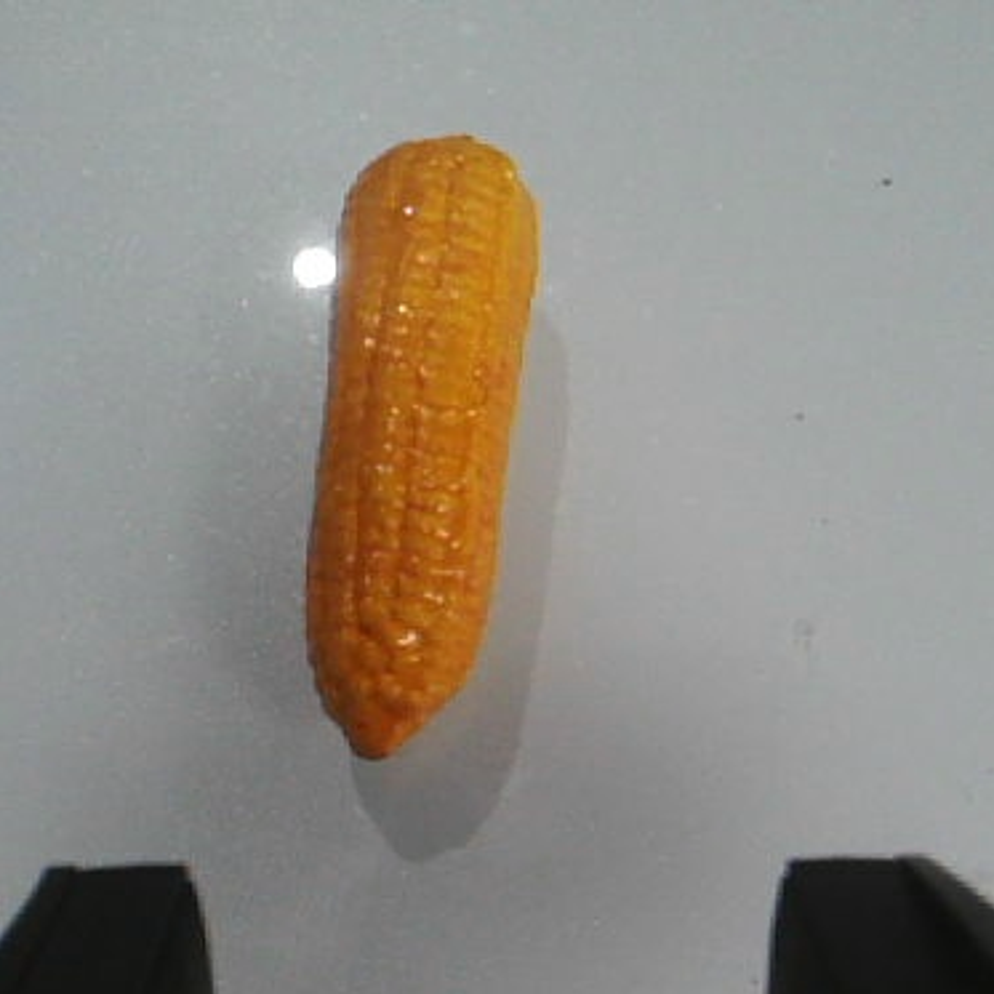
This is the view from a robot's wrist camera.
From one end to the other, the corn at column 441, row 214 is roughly 133 millimetres.
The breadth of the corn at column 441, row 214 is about 39 millimetres.
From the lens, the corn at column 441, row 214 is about 275 millimetres away.
